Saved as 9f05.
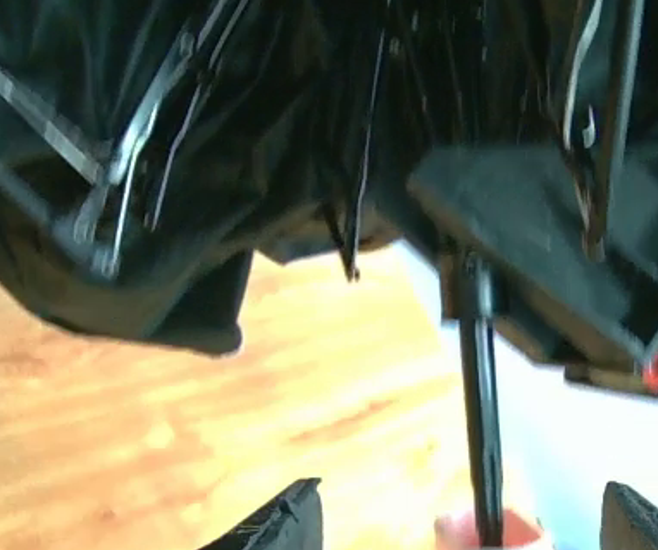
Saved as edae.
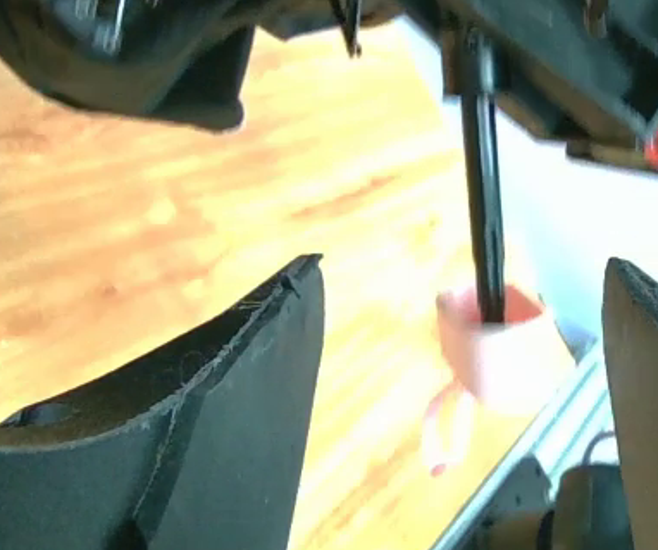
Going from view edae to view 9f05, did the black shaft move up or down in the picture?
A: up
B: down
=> B
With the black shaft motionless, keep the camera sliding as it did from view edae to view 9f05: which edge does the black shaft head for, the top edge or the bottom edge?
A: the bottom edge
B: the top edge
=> A
